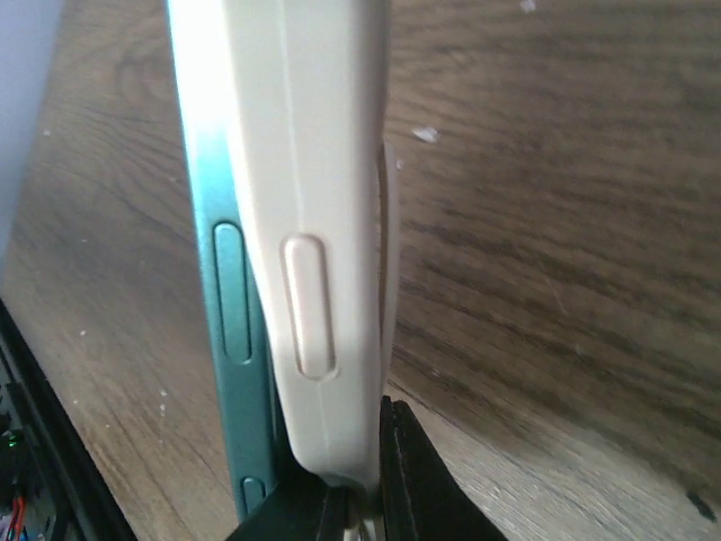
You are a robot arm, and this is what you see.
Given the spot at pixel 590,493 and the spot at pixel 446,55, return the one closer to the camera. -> the spot at pixel 590,493
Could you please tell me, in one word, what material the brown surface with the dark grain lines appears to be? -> Wood
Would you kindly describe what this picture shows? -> A close-up view looks down on a cream-coloured plastic object and a teal one side by side, each with a raised oval detail, above a brown wood-grain surface, with dark gripper tips at the bottom and part of a black-edged object at the lower left.
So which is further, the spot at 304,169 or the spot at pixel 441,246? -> the spot at pixel 441,246
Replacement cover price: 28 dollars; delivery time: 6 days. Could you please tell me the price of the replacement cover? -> The replacement cover costs 28 dollars.
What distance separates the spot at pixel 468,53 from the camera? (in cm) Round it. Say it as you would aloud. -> sixteen centimetres
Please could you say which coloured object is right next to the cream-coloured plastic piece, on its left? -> A teal object is right next to it on the left.
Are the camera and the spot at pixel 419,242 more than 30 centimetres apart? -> no
